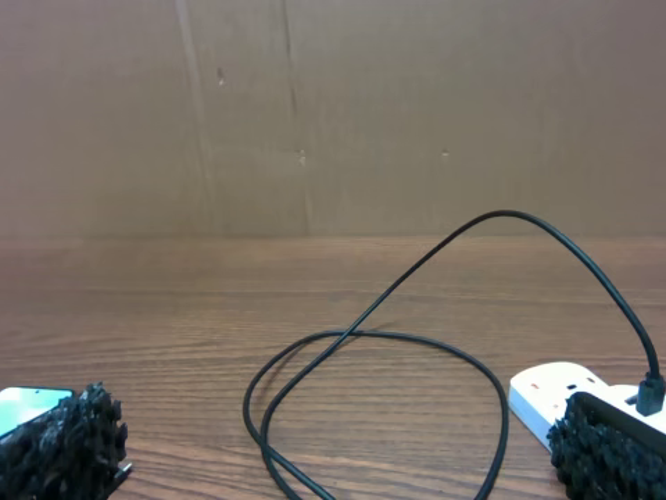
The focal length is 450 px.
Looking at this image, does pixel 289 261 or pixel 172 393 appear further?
pixel 289 261

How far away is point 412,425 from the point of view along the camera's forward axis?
12.69 inches

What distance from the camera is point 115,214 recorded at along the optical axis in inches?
27.97

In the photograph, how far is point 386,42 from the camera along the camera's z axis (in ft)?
1.743

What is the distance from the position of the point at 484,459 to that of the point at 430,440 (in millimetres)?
37

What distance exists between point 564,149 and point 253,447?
1.581 ft

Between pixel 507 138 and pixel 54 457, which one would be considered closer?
pixel 54 457

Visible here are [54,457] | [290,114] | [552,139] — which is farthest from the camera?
[290,114]

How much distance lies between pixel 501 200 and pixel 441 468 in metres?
0.387

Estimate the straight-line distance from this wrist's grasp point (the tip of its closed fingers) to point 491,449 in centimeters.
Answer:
24.8

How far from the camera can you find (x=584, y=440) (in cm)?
8.5

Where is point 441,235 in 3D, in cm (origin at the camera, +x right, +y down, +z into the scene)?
(15.0, -2.0, 61.5)

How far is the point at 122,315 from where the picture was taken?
50.1 centimetres

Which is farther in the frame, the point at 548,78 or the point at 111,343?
the point at 548,78

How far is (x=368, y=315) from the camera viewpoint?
1.497 ft

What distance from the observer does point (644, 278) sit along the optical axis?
1.537 ft

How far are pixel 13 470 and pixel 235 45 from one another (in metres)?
0.584

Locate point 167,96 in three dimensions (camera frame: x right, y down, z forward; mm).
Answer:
(-224, -208, 614)

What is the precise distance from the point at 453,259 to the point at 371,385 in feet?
0.783

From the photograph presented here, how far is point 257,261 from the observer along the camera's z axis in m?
0.594

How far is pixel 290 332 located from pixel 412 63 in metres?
0.346

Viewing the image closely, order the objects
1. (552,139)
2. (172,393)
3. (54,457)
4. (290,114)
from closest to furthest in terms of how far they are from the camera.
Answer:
(54,457) < (172,393) < (552,139) < (290,114)

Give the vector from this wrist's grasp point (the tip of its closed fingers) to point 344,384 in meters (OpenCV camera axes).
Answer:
(0.007, 0.075, 0.274)

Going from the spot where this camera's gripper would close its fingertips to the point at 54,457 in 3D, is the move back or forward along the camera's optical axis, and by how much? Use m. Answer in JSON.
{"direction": "back", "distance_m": 0.021}

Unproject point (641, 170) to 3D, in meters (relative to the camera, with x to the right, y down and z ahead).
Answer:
(0.375, -0.097, 0.531)

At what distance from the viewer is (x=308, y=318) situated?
0.462 metres

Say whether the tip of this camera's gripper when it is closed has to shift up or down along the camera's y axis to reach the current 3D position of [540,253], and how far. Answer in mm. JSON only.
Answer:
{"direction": "up", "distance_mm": 30}
